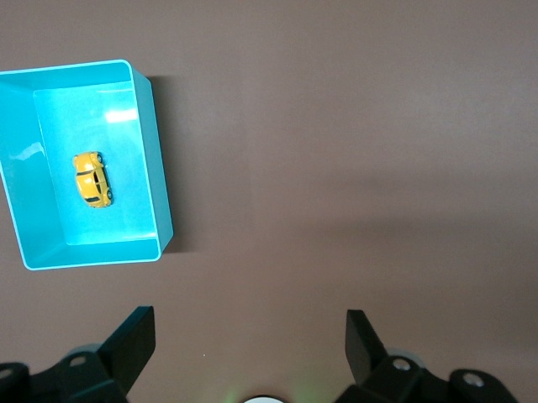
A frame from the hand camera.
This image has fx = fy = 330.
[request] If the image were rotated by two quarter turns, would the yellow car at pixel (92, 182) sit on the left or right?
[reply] Right.
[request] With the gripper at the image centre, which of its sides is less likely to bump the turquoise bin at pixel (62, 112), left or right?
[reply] Right.
